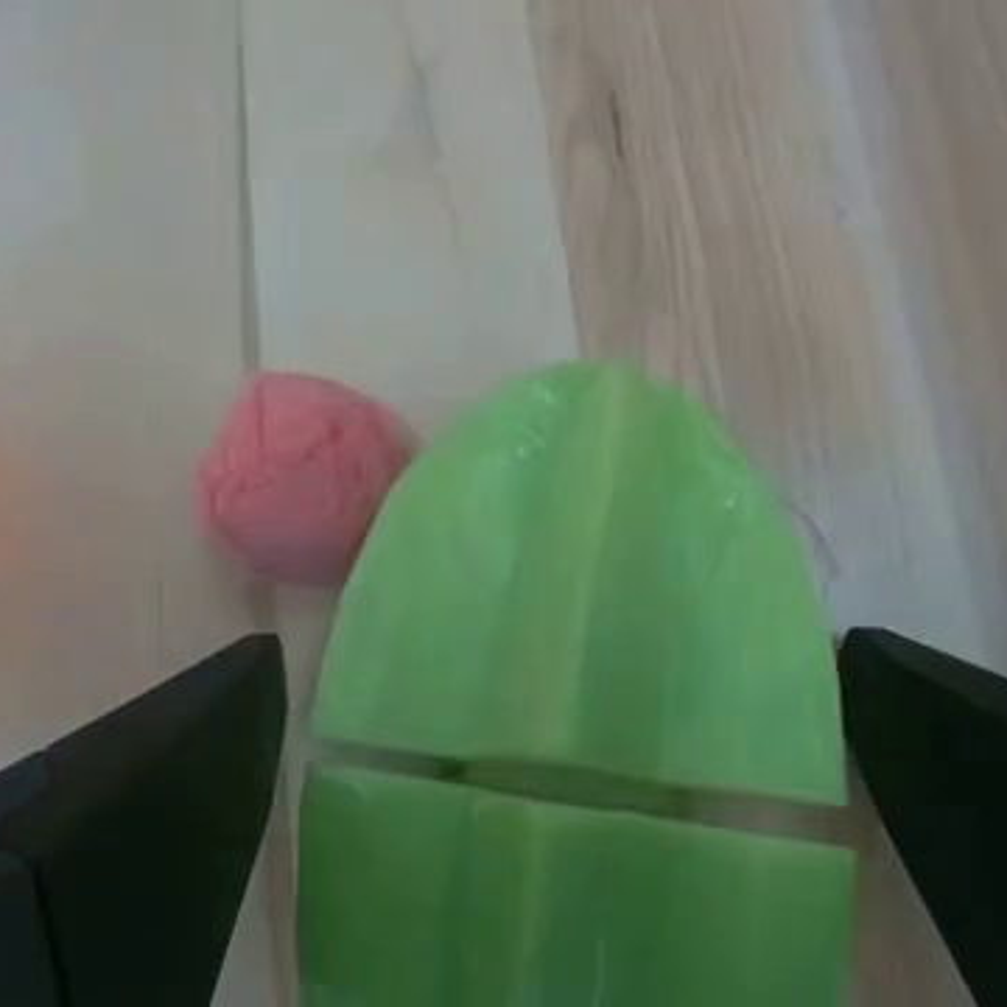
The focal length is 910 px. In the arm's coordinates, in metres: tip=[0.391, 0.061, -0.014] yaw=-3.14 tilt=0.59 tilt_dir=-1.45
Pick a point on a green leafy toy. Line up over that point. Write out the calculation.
Green leafy toy: at (569, 697)
Where the gripper would land: (571, 665)
Offset right in the image ≈ 0.000 m
Offset up in the image ≈ -0.005 m
Image right, in the arm's axes = (cos(yaw), sin(yaw)) = (cos(-3.14), sin(-3.14)) = (-1.000, -0.002)
Image up, in the arm's axes = (-sin(yaw), cos(yaw)) = (0.002, -1.000)
Move = offset right * image right + offset up * image up = 0.000 * (-1.000, -0.002) + (-0.005) * (0.002, -1.000) = (0.000, 0.005) m
Target = tip + move = (0.391, 0.061) + (0.000, 0.005) = (0.391, 0.066) m
Length of the move = sqrt(0.000^2 + 0.005^2) = 0.005 m
Lined up before the move (within 0.02 m)? 0.005 < 0.02, so yes
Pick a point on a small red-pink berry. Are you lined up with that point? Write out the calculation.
Small red-pink berry: at (306, 479)
Where the gripper would land: (571, 665)
Offset right in the image ≈ -0.028 m
Offset up in the image ≈ 0.018 m
Image right, in the arm's axes = (cos(yaw), sin(yaw)) = (cos(-3.14), sin(-3.14)) = (-1.000, -0.002)
Image up, in the arm's axes = (-sin(yaw), cos(yaw)) = (0.002, -1.000)
Move = offset right * image right + offset up * image up = -0.028 * (-1.000, -0.002) + 0.018 * (0.002, -1.000) = (0.028, -0.018) m
Target = tip + move = (0.391, 0.061) + (0.028, -0.018) = (0.419, 0.043) m
Length of the move = sqrt(0.028^2 + (-0.018)^2) = 0.033 m
Lined up (within 0.02 m)? 0.033 >= 0.02, so no
